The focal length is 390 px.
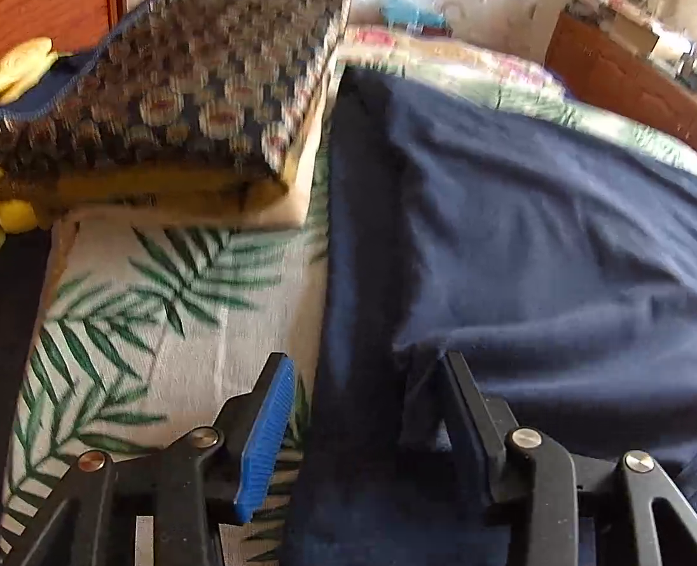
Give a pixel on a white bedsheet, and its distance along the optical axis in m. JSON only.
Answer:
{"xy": [166, 325], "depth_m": 0.136}

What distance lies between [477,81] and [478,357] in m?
0.297

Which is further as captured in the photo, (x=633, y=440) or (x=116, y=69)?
(x=116, y=69)

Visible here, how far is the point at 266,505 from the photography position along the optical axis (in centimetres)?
10.2

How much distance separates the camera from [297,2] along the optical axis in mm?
203

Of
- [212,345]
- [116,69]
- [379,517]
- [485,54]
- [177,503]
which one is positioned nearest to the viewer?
[177,503]

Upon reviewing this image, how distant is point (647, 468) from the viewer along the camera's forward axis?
5.9 cm

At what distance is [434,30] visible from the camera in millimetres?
1526

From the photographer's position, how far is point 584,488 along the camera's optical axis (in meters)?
0.063

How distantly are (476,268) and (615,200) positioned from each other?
5.29 inches

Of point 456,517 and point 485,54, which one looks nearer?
point 456,517

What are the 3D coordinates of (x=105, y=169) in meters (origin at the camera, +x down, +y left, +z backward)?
(-0.045, 0.100, -0.134)

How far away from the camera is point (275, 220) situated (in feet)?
0.547

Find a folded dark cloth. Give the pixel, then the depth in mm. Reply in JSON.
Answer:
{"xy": [185, 89], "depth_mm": 119}

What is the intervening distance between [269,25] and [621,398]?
9.23 inches

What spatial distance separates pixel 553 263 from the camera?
0.165 m

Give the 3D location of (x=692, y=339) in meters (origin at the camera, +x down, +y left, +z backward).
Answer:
(0.032, -0.178, -0.144)

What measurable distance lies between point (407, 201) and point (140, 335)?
0.422 feet

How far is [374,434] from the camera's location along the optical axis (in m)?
0.118
